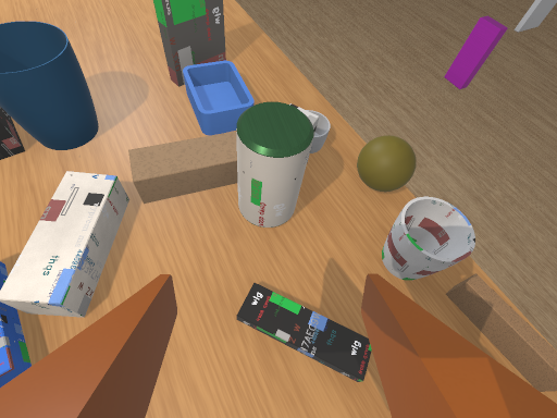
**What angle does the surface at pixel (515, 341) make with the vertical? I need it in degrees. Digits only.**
0

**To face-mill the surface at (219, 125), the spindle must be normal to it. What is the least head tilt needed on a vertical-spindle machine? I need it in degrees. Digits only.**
90

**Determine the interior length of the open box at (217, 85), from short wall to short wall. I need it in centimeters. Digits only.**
9.2

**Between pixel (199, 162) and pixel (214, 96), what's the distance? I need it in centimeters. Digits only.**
16.2

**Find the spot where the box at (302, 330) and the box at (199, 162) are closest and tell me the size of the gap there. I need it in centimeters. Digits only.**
12.9

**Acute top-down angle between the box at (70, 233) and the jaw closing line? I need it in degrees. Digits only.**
87

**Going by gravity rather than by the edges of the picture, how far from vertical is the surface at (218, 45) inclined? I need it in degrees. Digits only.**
0

